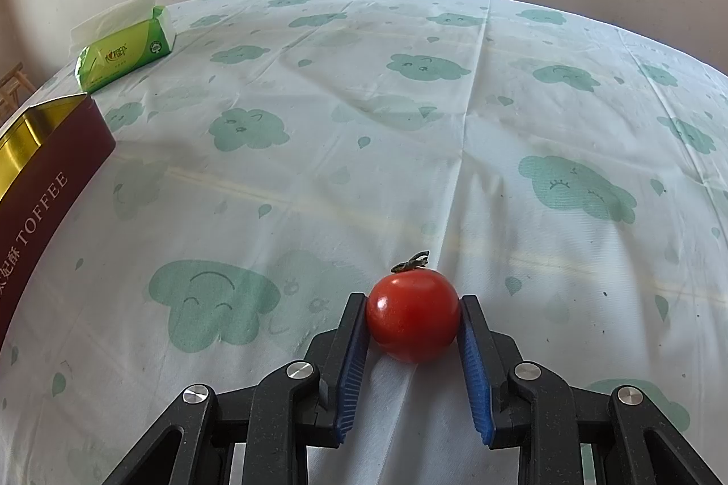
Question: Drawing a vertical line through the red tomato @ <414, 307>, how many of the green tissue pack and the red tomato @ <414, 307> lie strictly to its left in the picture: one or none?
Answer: one

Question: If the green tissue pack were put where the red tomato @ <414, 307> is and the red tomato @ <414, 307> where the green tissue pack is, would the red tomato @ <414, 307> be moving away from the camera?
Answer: yes

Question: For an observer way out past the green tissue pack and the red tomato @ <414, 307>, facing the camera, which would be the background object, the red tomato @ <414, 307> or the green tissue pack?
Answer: the red tomato

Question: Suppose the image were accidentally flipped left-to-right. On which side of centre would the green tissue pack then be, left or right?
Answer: right

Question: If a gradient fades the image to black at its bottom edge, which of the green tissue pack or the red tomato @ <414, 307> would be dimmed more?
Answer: the red tomato

